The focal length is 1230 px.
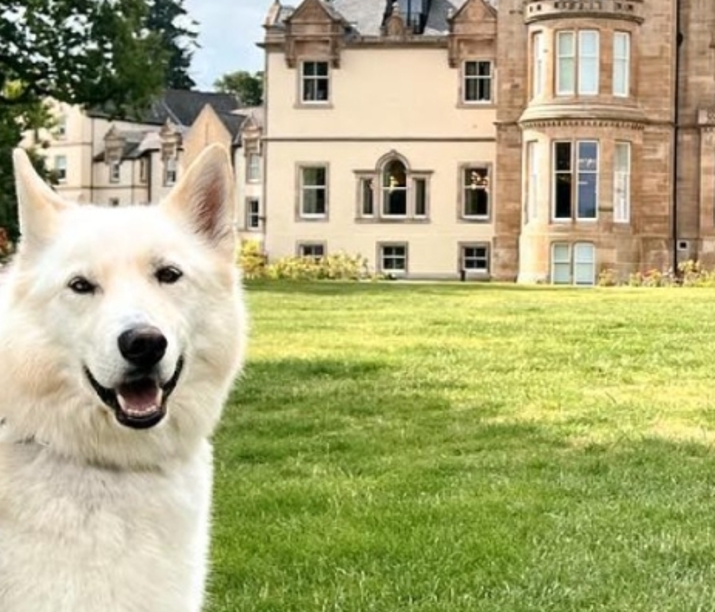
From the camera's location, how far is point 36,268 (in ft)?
11.5

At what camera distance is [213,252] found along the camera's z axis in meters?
3.74

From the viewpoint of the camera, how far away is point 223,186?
12.6 feet

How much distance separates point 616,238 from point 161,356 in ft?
135

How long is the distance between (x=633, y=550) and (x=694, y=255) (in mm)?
38430

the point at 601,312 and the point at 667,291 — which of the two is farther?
the point at 667,291

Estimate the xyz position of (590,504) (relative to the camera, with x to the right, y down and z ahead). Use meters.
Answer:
(1.53, 1.30, 8.04)

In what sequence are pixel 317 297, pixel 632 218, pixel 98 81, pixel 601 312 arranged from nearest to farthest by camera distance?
pixel 601 312 → pixel 317 297 → pixel 98 81 → pixel 632 218

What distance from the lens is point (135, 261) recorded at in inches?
136

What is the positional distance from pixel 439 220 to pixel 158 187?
35.5m

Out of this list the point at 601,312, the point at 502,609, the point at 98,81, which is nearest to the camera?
the point at 502,609

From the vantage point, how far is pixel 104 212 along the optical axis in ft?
11.7

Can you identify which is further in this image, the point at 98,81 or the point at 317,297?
the point at 98,81

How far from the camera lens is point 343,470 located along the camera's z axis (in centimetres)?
931

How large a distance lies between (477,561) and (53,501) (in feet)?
12.8

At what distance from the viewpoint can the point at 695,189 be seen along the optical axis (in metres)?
44.0

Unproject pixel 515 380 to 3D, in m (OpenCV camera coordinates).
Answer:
(1.72, 0.82, 13.38)

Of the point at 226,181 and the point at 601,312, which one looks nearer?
the point at 226,181

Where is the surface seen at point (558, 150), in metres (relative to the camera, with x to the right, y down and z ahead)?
(7.17, -5.54, 43.58)

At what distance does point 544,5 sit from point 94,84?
16.7 metres

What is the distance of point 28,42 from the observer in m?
35.7

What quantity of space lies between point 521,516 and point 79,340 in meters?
4.92

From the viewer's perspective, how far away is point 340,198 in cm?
4979
